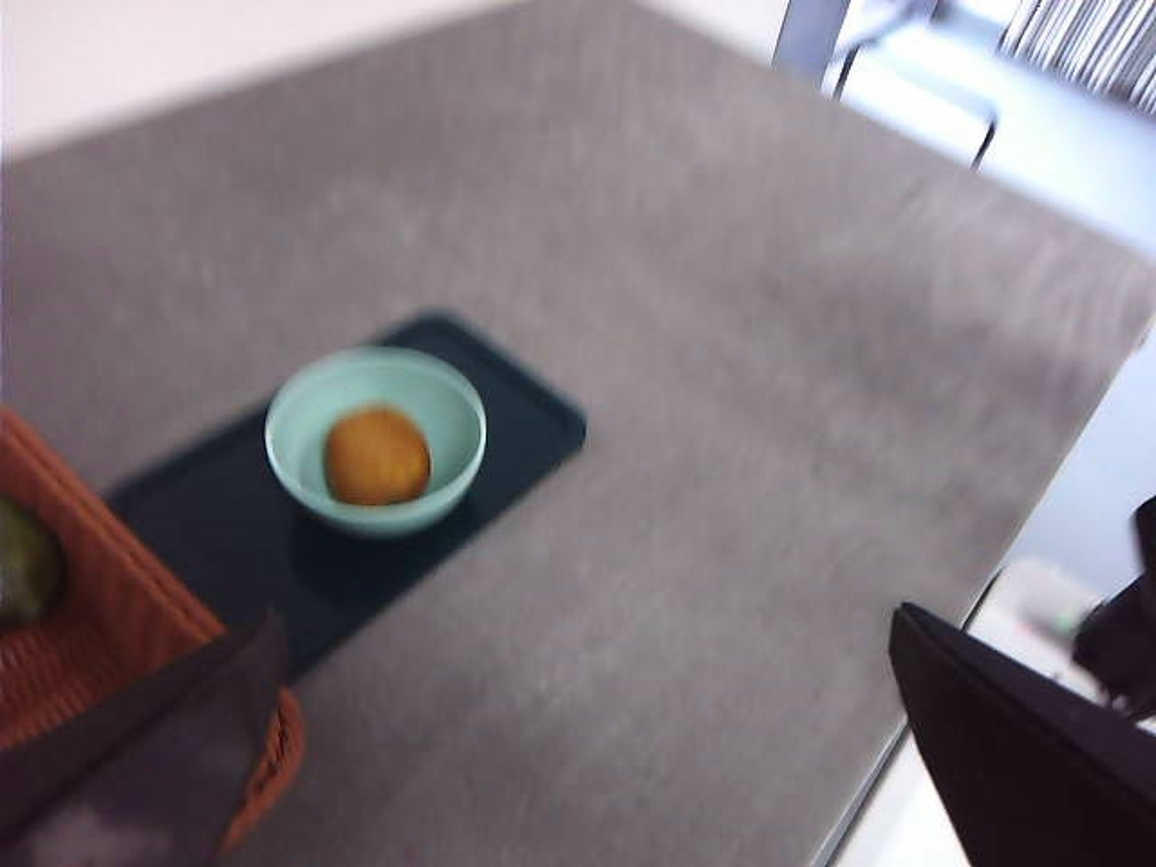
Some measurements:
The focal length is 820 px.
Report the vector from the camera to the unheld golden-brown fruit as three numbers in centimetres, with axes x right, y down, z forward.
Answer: -12.4, 0.9, 46.7
